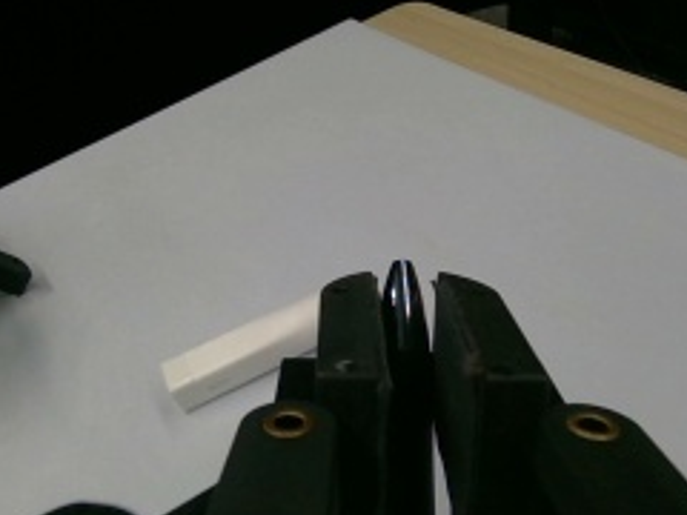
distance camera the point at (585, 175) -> 355 mm
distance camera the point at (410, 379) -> 93 mm
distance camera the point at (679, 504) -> 55 mm
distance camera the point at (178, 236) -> 372 mm
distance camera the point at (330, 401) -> 72 mm
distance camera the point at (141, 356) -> 310 mm
